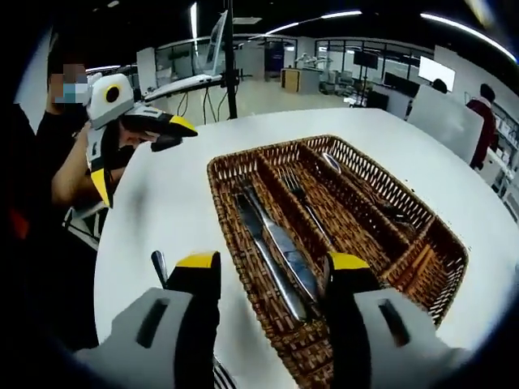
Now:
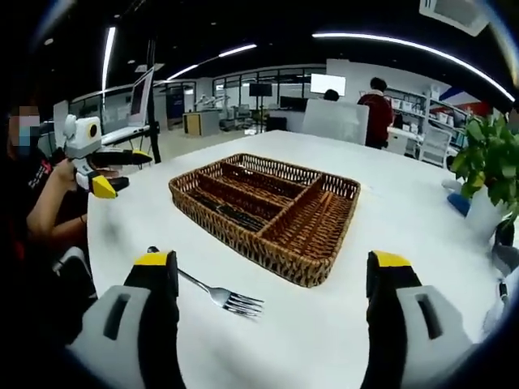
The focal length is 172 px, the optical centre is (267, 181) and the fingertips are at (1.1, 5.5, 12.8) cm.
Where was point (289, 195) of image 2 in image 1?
[381, 239]
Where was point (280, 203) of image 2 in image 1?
[361, 249]
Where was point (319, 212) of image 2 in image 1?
[404, 285]
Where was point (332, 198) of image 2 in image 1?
[428, 261]
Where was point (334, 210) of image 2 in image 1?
[422, 285]
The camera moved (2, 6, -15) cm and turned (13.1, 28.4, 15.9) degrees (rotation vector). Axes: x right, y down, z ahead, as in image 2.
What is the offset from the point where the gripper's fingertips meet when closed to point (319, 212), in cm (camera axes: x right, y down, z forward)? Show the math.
Match in image 1: (404, 285)
Lens distortion: too large to triangulate
Depth by eye ~ 31.7 cm
Right of the camera ~ 10.0 cm
Down from the camera ~ 6.0 cm
From the fingertips = (right, down, depth) - fingertips = (10.0, 6.0, 31.7) - (1.1, 5.5, 12.8) = (8.9, 0.5, 18.9) cm
Between the fingers? no
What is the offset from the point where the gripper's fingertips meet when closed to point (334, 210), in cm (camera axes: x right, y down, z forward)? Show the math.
Match in image 1: (422, 285)
Lens distortion: too large to triangulate
Depth by eye ~ 32.6 cm
Right of the camera ~ 13.4 cm
Down from the camera ~ 5.8 cm
From the fingertips = (right, down, depth) - fingertips = (13.4, 5.8, 32.6) - (1.1, 5.5, 12.8) = (12.3, 0.3, 19.8) cm
Between the fingers? no
